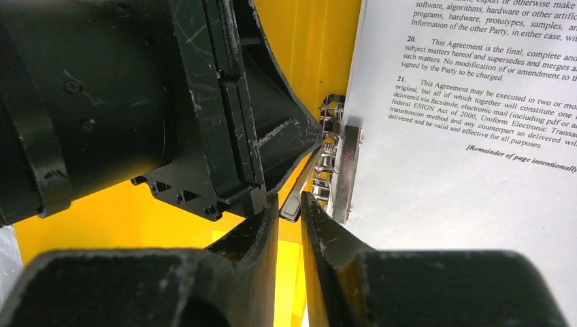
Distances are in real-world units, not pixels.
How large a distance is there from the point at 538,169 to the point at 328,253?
0.153 metres

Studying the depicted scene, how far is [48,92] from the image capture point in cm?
6.7

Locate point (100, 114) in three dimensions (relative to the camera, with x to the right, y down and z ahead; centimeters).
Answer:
(-4.9, -1.3, 7.5)

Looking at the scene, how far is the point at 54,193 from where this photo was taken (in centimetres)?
7.4

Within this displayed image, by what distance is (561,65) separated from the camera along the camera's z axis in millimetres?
142

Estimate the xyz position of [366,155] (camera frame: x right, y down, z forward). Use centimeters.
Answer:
(5.0, -0.6, 19.2)

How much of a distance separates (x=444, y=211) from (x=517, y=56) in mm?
94

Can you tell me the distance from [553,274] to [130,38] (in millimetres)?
237

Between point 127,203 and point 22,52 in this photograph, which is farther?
point 127,203

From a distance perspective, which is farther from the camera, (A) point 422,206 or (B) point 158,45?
(A) point 422,206

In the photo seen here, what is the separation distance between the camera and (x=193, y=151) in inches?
3.78

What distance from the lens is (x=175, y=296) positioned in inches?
1.23

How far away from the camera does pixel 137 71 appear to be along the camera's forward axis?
3.16 inches

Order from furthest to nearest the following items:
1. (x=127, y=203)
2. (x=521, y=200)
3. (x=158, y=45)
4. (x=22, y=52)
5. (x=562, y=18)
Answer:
1. (x=127, y=203)
2. (x=521, y=200)
3. (x=562, y=18)
4. (x=158, y=45)
5. (x=22, y=52)

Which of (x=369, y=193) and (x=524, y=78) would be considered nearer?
(x=524, y=78)

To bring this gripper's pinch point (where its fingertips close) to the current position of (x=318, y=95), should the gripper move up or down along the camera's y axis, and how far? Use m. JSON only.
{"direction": "up", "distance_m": 0.062}

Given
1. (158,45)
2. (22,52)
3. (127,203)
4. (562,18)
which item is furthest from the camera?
(127,203)

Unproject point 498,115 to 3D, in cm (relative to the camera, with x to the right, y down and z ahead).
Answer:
(11.3, -2.7, 15.8)

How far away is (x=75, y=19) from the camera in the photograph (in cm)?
7.4

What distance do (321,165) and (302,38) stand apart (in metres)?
0.084

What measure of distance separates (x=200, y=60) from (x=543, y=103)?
169 millimetres

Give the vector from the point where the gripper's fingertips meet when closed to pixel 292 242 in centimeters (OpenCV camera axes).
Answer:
(0.2, 4.4, 8.1)

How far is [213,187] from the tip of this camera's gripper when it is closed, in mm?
58

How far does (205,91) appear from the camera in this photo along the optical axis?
3.44 inches

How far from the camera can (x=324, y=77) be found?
18.7cm

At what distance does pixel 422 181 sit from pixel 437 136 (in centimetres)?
3.0

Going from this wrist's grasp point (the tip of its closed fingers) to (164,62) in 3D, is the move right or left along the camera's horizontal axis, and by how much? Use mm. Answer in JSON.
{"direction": "left", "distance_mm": 36}
